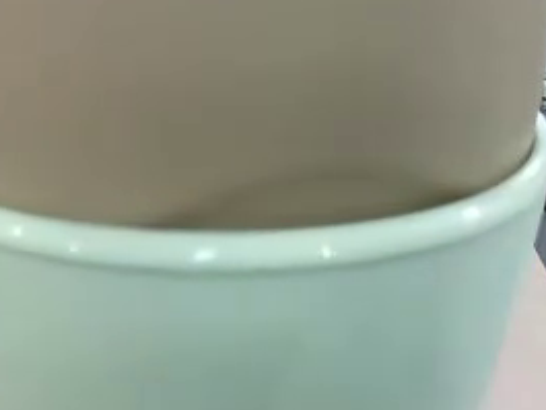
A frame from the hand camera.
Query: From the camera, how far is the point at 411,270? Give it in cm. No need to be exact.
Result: 7 centimetres
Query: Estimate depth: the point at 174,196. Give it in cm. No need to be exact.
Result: 6 centimetres
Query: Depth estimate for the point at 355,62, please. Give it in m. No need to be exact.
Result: 0.06 metres
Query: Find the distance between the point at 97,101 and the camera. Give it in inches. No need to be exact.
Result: 2 inches
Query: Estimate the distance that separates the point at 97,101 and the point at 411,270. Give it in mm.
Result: 32 millimetres
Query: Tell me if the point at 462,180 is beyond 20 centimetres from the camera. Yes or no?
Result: no
